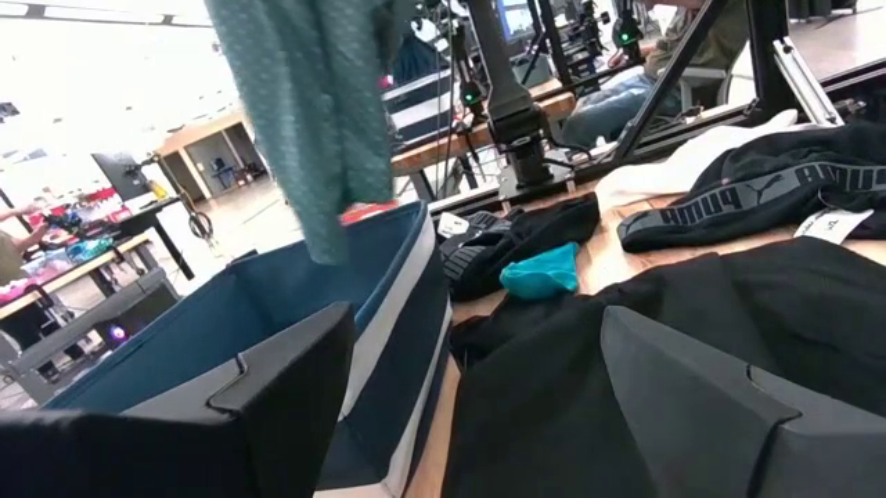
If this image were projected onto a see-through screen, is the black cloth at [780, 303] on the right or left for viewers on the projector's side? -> Right.
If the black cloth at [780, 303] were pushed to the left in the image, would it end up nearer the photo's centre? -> Yes.
